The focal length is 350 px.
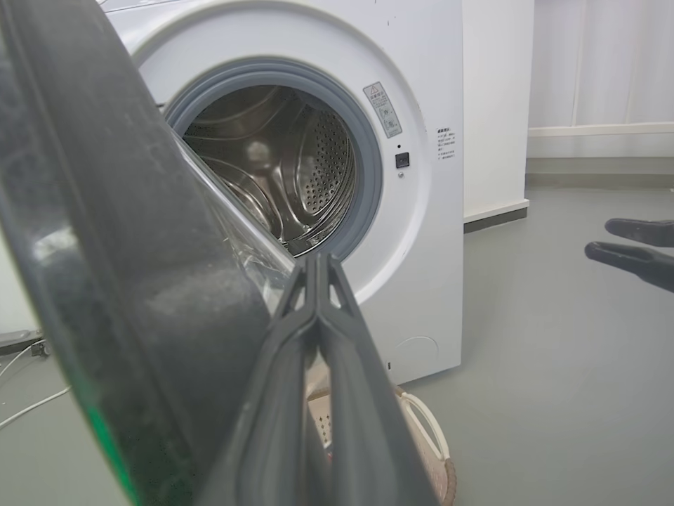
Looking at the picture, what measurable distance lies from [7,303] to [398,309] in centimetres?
119.3

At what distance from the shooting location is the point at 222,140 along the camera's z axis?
2.597 ft

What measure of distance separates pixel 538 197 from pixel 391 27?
1.353m

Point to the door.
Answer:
(110,231)

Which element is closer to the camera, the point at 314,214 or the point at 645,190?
the point at 314,214

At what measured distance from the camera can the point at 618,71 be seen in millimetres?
1484

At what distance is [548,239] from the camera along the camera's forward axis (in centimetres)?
118.4

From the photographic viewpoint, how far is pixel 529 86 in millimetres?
1150

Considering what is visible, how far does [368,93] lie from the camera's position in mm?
483

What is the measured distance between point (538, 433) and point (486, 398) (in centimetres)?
10.5

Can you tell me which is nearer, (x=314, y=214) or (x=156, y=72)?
(x=156, y=72)

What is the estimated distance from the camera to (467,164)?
47.62 inches

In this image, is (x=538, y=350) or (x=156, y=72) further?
(x=538, y=350)

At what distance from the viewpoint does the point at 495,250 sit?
1.184 m

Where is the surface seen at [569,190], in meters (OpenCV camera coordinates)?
(1.034, -0.280, 1.534)

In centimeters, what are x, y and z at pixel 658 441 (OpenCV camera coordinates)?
(52.8, 31.1, 55.7)

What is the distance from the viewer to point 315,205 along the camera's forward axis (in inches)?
36.36

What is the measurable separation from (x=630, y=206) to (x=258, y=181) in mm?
1384
